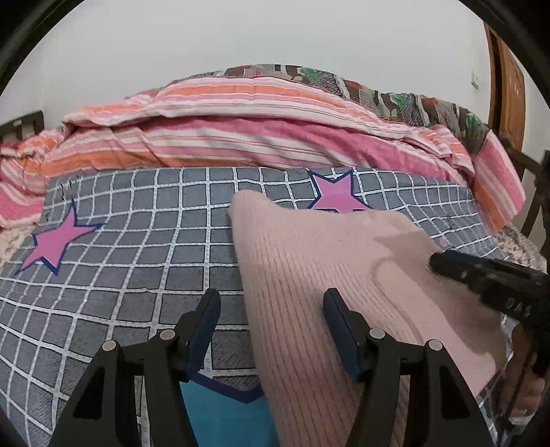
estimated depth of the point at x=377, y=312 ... 11.7 centimeters
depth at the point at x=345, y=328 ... 8.7 centimeters
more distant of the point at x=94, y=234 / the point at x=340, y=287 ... the point at x=94, y=234
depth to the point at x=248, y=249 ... 17.8 centimeters
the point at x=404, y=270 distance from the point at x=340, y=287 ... 6.8 centimeters
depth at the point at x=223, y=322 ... 15.3 centimeters
